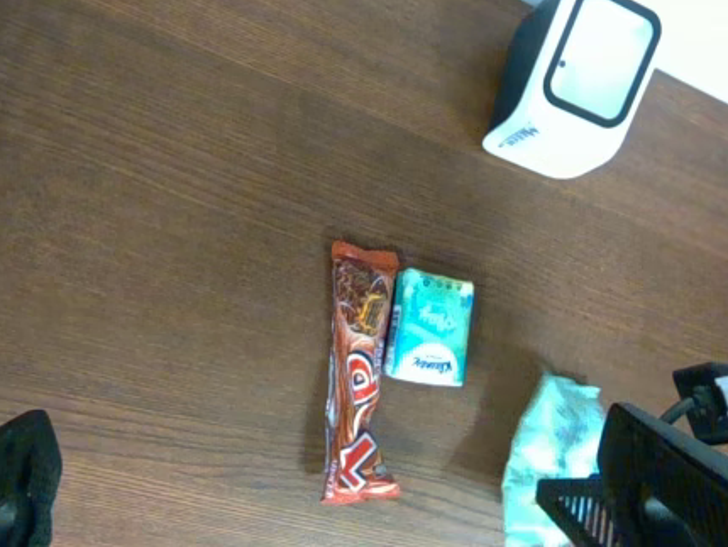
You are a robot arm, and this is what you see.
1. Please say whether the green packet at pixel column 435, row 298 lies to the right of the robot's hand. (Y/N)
Y.
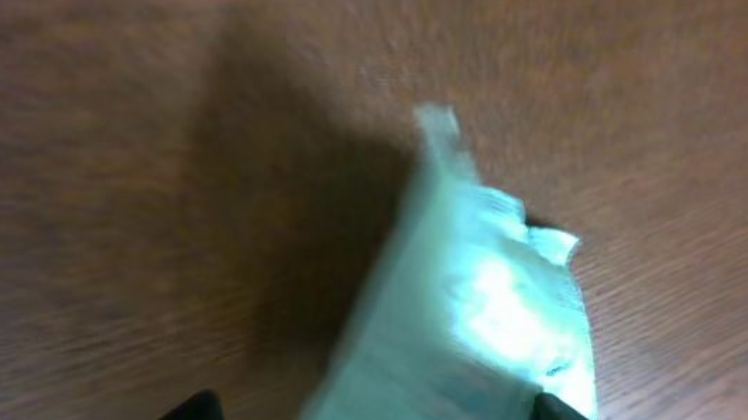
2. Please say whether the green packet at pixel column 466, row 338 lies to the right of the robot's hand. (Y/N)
Y.
